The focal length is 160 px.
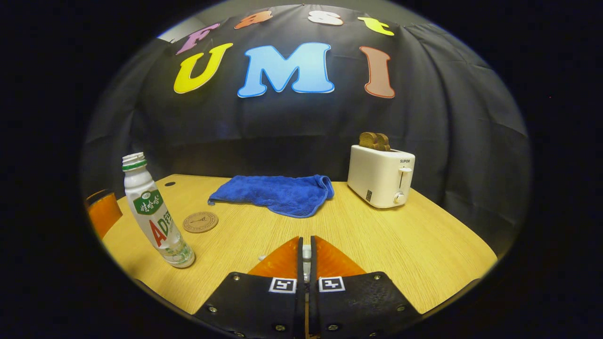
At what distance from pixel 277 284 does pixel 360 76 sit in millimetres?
730

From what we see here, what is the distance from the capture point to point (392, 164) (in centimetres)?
31.1

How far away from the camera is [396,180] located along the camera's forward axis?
319mm

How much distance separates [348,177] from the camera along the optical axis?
1.718ft

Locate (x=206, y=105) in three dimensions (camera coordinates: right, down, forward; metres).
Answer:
(-0.404, -0.331, 0.478)

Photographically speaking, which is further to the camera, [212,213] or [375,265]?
[212,213]

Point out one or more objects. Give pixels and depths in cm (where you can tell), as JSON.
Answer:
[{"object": "white toaster", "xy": [380, 176], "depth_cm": 33.4}, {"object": "blue cloth", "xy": [278, 194], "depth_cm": 40.7}, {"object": "wooden table", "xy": [405, 249], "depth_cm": 18.9}, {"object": "round cork coaster", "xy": [200, 221], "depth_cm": 26.7}, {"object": "bottle", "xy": [153, 212]}]

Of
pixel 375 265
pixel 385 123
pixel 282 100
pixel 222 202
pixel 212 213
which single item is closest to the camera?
pixel 375 265

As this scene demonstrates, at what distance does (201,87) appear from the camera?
444 mm

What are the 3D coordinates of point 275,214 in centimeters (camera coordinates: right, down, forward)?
(-6.3, 10.9, 34.1)

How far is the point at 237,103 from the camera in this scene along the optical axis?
48.9 cm

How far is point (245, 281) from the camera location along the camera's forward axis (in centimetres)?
6.0

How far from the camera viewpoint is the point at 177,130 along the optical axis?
0.505 metres

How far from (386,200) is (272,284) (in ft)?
1.178

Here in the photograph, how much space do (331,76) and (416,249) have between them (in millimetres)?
670

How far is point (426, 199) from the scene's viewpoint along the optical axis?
372mm

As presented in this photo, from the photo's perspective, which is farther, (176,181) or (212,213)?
(176,181)

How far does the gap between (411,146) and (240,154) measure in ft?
2.470
